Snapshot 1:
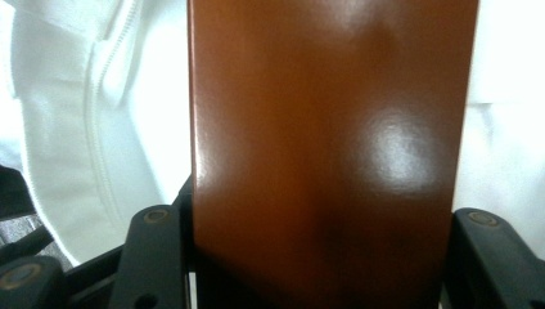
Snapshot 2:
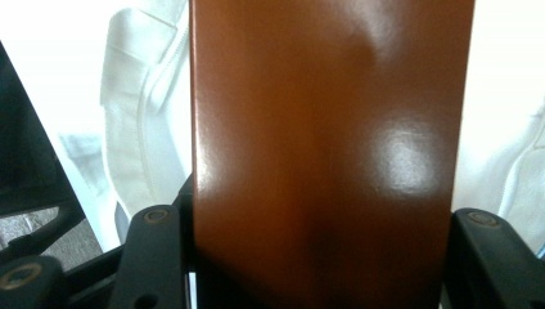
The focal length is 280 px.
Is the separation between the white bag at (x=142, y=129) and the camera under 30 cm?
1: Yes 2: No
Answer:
1: Yes
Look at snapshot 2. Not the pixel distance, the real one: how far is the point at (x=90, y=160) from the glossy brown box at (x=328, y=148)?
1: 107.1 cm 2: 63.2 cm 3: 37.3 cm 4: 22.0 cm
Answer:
4: 22.0 cm
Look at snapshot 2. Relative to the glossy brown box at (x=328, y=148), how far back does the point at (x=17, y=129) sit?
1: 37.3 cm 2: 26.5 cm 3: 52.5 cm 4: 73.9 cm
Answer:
2: 26.5 cm
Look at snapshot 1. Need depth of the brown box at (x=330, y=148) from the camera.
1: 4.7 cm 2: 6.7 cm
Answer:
2: 6.7 cm
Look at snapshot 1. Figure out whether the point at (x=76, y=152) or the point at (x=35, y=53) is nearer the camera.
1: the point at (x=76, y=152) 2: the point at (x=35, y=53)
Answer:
2: the point at (x=35, y=53)
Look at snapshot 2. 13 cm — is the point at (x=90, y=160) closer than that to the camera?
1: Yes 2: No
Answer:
2: No
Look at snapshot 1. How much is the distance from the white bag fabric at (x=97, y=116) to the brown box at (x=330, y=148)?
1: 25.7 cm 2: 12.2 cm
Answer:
2: 12.2 cm
